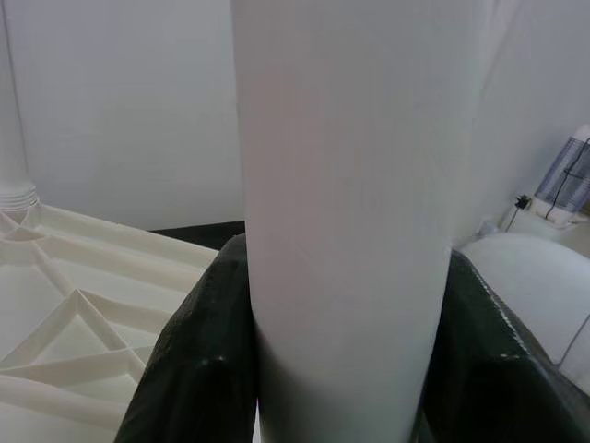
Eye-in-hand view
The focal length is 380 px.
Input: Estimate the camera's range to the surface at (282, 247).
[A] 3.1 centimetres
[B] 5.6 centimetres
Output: [B] 5.6 centimetres
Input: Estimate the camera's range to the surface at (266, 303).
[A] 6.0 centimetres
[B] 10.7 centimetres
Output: [A] 6.0 centimetres
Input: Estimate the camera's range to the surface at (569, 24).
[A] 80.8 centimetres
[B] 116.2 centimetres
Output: [A] 80.8 centimetres
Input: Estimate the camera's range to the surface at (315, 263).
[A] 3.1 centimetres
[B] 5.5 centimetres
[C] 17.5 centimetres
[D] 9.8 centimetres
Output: [B] 5.5 centimetres
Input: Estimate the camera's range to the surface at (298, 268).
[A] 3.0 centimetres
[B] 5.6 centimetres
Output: [B] 5.6 centimetres
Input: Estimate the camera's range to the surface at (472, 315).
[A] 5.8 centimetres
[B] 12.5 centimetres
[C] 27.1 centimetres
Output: [A] 5.8 centimetres
